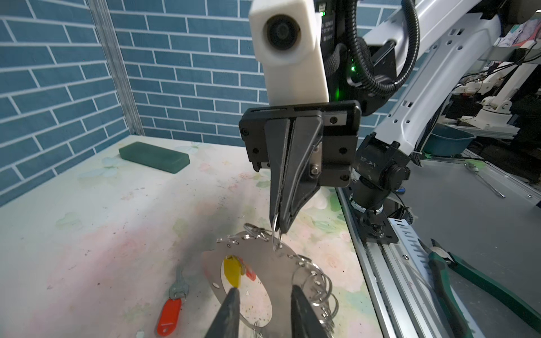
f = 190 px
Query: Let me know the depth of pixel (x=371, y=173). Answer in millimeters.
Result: 347 millimeters from the camera.
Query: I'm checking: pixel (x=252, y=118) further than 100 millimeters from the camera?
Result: yes
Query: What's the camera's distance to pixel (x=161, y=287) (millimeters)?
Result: Maybe 280 millimeters.
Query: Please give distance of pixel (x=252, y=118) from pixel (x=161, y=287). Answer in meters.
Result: Approximately 0.268 meters.
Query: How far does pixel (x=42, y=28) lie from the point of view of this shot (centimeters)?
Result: About 43.7 centimeters.
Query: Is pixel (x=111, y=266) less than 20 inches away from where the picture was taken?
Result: yes
